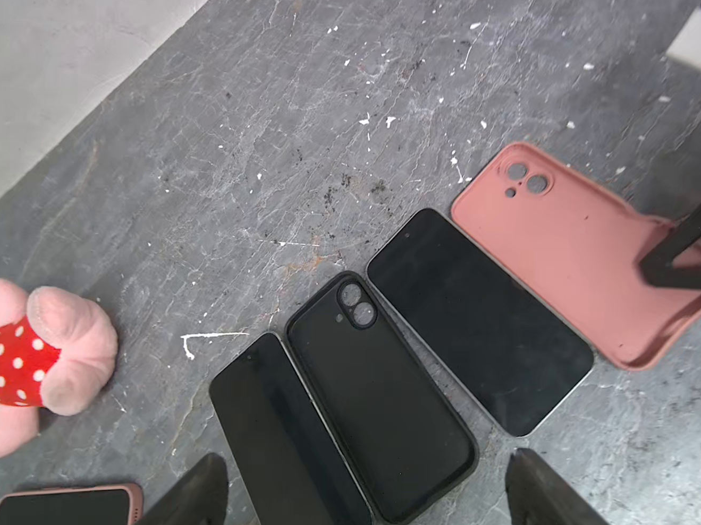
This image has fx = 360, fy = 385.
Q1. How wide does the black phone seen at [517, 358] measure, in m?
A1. 0.071 m.

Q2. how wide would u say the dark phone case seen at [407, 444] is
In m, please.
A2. 0.075 m.

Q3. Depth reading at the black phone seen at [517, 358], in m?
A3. 0.225 m.

